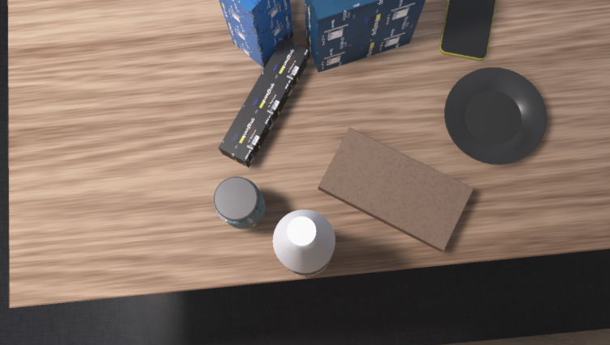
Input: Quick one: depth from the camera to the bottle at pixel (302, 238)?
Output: 62.2 cm
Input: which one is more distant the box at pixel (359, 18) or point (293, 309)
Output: Point (293, 309)
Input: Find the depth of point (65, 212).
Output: 93.8 cm
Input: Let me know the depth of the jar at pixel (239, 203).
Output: 83.7 cm
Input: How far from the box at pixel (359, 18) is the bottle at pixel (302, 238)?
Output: 35.0 cm
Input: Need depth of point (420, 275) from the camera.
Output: 169.2 cm
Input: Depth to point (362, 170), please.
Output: 91.4 cm
